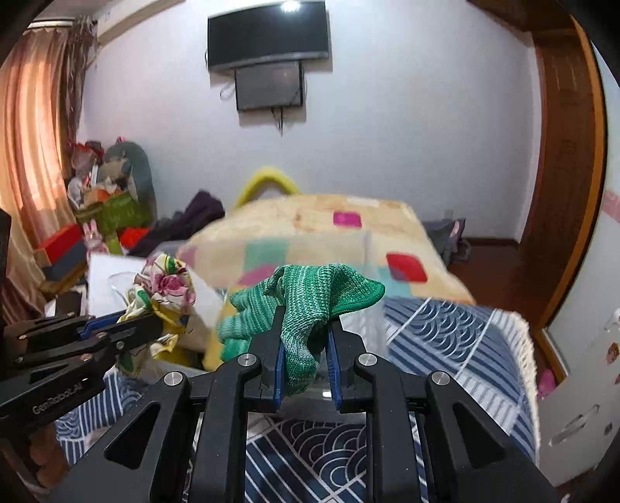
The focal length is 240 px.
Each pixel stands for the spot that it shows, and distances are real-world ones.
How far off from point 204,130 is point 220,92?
27.3 centimetres

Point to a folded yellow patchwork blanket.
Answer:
(329,232)

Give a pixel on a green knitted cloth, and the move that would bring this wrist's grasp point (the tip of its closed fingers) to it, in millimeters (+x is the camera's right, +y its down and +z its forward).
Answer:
(306, 301), offset (0, -18, -30)

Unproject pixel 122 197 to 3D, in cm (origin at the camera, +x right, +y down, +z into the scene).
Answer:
(-120.4, -40.3, 122.9)

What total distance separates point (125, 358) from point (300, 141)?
144.7 centimetres

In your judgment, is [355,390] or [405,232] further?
[405,232]

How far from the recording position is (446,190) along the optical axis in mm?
1420

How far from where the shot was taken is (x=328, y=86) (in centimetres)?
114.0

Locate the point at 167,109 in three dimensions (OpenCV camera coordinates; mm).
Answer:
(-918, -1007, 1199)

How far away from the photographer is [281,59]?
3.283ft

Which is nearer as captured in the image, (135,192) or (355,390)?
(355,390)

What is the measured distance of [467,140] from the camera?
1.202 m

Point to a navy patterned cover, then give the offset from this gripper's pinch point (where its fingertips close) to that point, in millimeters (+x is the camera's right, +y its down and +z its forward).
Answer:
(445, 336), offset (134, 39, 61)

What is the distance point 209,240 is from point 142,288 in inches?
18.46

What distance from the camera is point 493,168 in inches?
50.01

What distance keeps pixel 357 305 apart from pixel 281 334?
3.6 centimetres

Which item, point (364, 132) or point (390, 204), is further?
point (364, 132)

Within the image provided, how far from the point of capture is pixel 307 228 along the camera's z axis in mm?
652

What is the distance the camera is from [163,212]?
1607mm

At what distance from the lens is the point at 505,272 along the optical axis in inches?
51.87
